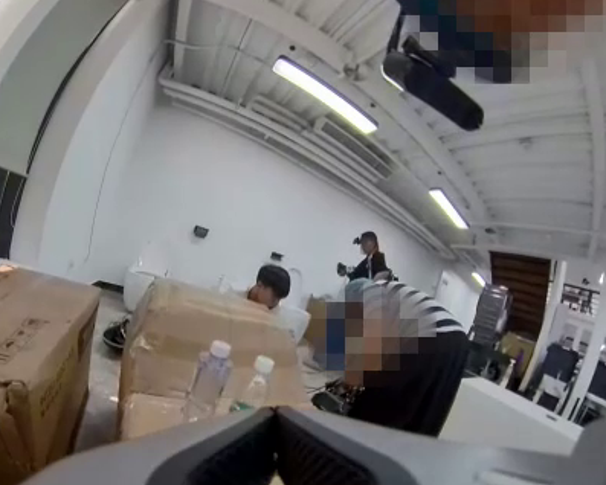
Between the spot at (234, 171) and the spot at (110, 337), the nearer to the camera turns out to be the spot at (110, 337).
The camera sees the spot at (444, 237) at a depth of 4.49 metres.
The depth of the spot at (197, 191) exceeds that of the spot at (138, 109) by 0.79 metres.
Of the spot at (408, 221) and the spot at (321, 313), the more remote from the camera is the spot at (408, 221).
